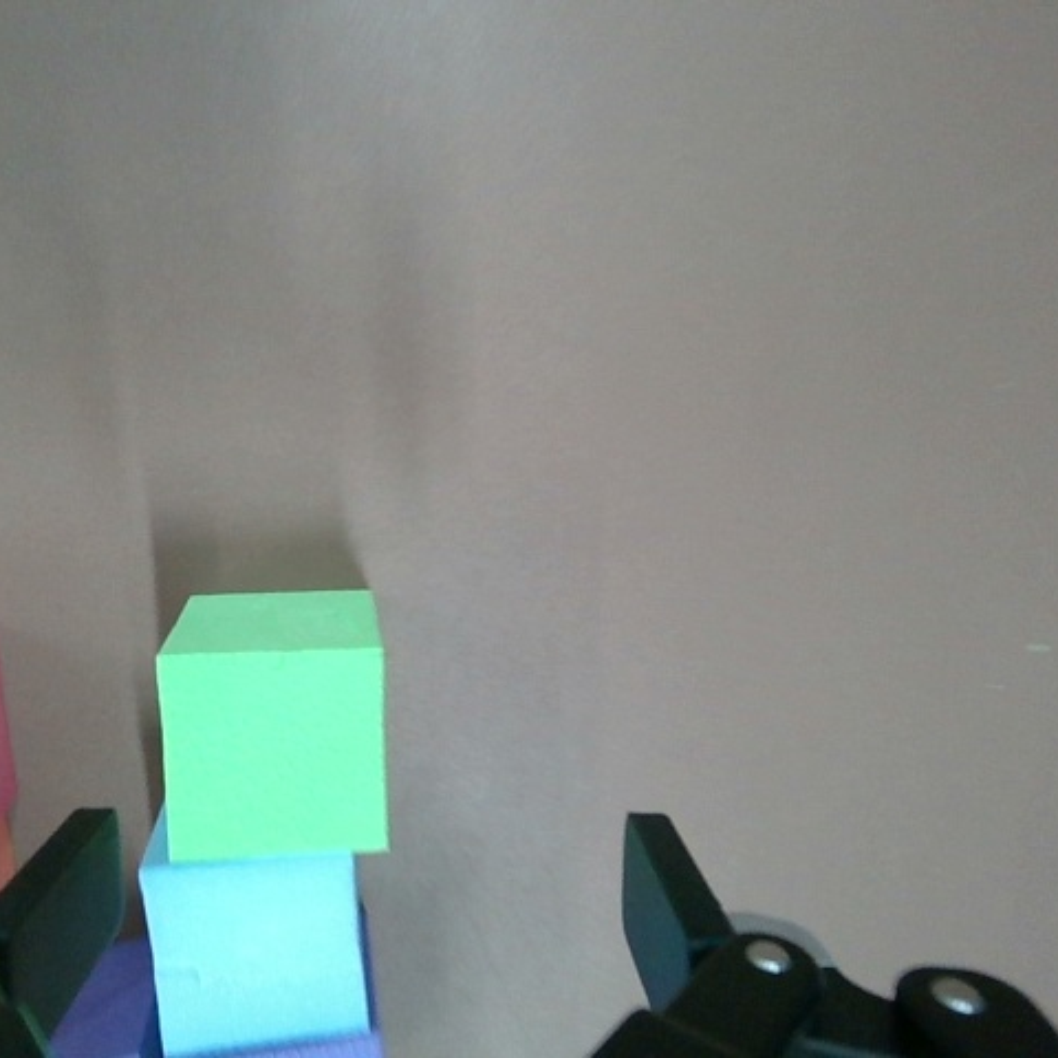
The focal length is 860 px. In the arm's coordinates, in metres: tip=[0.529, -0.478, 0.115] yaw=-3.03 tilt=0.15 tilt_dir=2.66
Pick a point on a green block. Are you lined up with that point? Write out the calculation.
Green block: at (274, 719)
Going straight down, the gripper lands at: (357, 739)
Gap right in the image ≈ -0.020 m
Gap up in the image ≈ 0.007 m
Image right, in the arm's axes = (cos(yaw), sin(yaw)) = (cos(-3.03), sin(-3.03)) = (-0.994, -0.111)
Image up, in the arm's axes = (-sin(yaw), cos(yaw)) = (0.111, -0.994)
Move = gap right * image right + gap up * image up = -0.020 * (-0.994, -0.111) + 0.007 * (0.111, -0.994) = (0.021, -0.005) m
Target = tip + move = (0.529, -0.478) + (0.021, -0.005) = (0.550, -0.483) m
Distance to move = sqrt(0.021^2 + (-0.005)^2) = 0.022 m
Lined up (within 0.02 m)? 0.022 >= 0.02, so no
